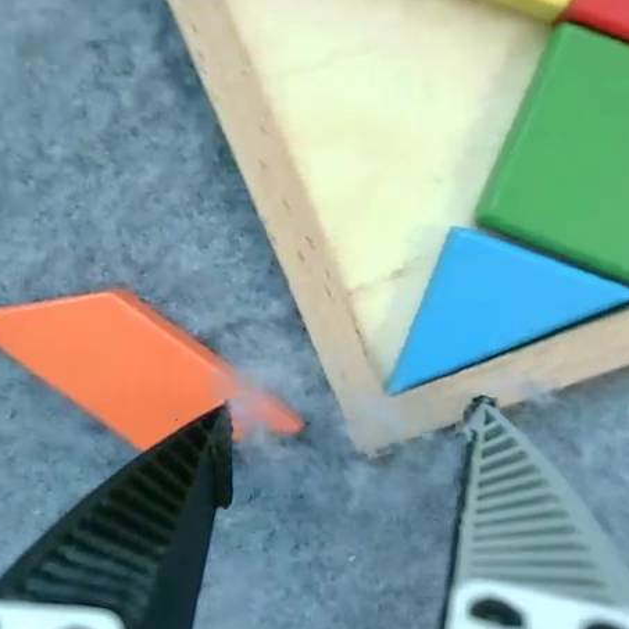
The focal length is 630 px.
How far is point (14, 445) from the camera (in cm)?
14.6
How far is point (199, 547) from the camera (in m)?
0.108
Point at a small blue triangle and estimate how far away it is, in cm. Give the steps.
Position in the image: (496, 296)
Endpoints: (467, 230), (514, 345)
Apparent size = √((514 − 467)² + (345 − 230)²) = 124 px
Real size ≈ 2.3 cm
Depth = focal length × real size / apparent size = 630 × 2.3 / 124 = 11.7 cm
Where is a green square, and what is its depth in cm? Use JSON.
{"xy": [601, 178], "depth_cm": 10.8}
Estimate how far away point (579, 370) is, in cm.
11.7
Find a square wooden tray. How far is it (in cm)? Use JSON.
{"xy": [367, 110], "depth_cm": 11.9}
